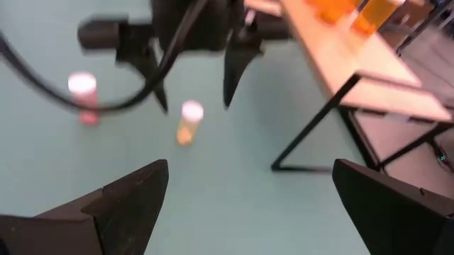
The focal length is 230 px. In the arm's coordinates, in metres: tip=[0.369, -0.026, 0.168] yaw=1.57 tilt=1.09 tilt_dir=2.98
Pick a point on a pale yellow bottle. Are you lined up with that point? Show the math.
Pale yellow bottle: pixel (193, 109)
Spot straight below the gripper: (187, 249)
Gap right in the picture ≈ -0.020 m (as if seen from straight overhead; perspective puts the point's pixel right of the landing spot)
Gap up in the picture ≈ 0.143 m
Picture right, in the arm's axes = (cos(yaw), sin(yaw)) = (cos(1.57), sin(1.57)) = (0.001, 1.000)
Picture up, in the arm's axes = (-sin(yaw), cos(yaw)) = (-1.000, 0.001)
Move = gap right · picture right + gap up · picture up = -0.020 · (0.001, 1.000) + 0.143 · (-1.000, 0.001) = (-0.143, -0.020) m
Goal = tip + move = (0.369, -0.026) + (-0.143, -0.020) = (0.226, -0.046) m
Distance to move = √((-0.143)² + (-0.020)²) = 0.144 m
Lined up (within 0.02 m)? 0.144 ≥ 0.02, so no
